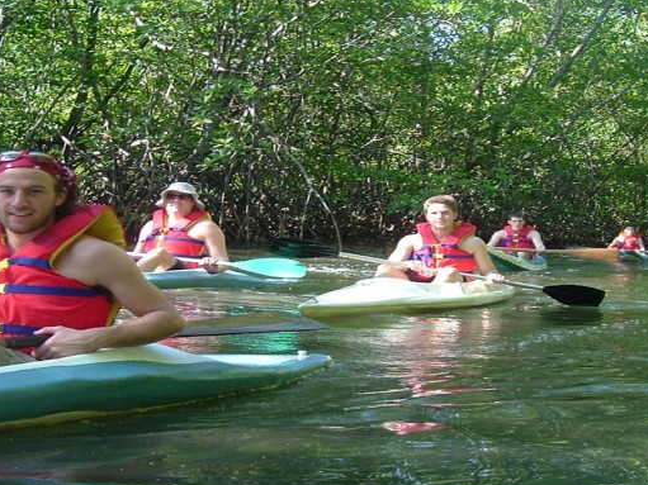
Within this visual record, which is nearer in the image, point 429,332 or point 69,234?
point 69,234

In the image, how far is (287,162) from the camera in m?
13.7

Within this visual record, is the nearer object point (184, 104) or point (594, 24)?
point (184, 104)

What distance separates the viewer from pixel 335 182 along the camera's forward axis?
15.8m

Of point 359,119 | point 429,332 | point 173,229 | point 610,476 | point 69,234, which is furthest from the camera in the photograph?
point 359,119

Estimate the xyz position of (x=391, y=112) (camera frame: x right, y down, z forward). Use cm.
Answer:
(88, -172, 1472)

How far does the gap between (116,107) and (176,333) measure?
986 cm

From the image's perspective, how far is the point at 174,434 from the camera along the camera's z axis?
3.31m

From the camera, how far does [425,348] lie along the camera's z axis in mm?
5423

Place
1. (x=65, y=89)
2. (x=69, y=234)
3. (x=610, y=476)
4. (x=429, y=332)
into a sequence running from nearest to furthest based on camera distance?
(x=610, y=476) → (x=69, y=234) → (x=429, y=332) → (x=65, y=89)

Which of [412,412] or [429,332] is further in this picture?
[429,332]

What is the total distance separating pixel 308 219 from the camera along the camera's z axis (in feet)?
49.7

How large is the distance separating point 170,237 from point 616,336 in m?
3.31

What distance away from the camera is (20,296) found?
11.2ft

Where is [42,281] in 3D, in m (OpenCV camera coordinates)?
(-0.86, 0.12, 3.39)

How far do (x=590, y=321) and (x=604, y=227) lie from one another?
41.6 ft

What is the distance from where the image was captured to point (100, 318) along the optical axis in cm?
354

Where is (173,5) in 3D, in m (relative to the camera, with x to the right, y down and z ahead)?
(-1.57, -2.47, 11.61)

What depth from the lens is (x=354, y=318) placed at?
6.67m

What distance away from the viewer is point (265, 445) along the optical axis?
3.16m

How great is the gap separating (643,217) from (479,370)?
15.8 m

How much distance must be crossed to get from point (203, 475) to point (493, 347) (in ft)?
9.87

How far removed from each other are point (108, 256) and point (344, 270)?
762cm
